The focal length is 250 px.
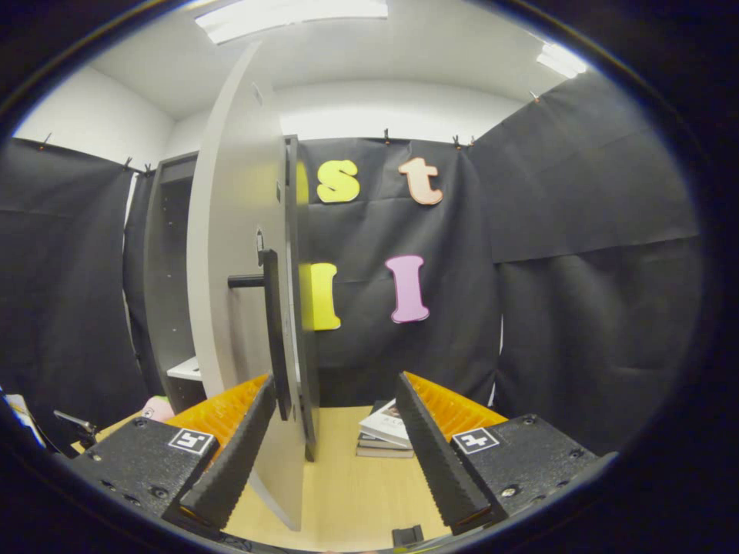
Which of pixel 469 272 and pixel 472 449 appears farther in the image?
pixel 469 272

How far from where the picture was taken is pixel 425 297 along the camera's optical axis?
0.983 m

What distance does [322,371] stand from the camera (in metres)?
0.961

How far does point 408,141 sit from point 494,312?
3.284ft

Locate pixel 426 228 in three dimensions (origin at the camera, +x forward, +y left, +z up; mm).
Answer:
(1004, -241, 231)

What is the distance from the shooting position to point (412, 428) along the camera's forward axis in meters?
0.105

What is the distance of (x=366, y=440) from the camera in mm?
586

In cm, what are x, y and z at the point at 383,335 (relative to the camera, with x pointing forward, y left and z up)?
(98.0, -6.2, -27.0)

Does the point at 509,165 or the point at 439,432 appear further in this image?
the point at 509,165

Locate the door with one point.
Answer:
(239, 292)

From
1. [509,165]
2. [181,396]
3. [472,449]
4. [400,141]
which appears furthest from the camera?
[400,141]

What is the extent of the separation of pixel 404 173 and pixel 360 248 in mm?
453

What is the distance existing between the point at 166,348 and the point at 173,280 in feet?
0.628

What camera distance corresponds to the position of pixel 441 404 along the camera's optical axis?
10.7cm

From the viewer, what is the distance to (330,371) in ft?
3.162

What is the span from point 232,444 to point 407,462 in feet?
2.473

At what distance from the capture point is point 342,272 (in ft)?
3.307

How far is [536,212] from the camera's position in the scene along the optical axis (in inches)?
27.71
